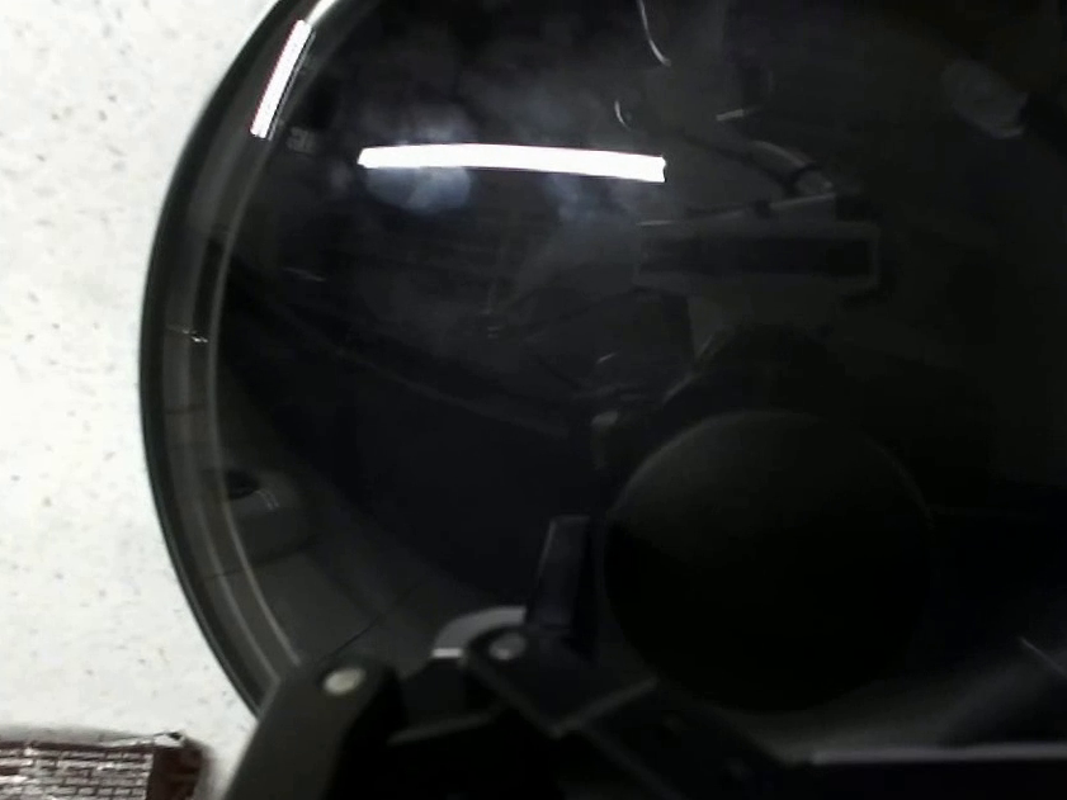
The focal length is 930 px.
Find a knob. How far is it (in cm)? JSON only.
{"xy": [768, 559], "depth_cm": 14.9}
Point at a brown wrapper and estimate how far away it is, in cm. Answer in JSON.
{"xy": [27, 776], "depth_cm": 28.8}
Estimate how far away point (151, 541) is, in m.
0.292
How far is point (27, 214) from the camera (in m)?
0.263
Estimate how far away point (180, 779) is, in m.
0.302
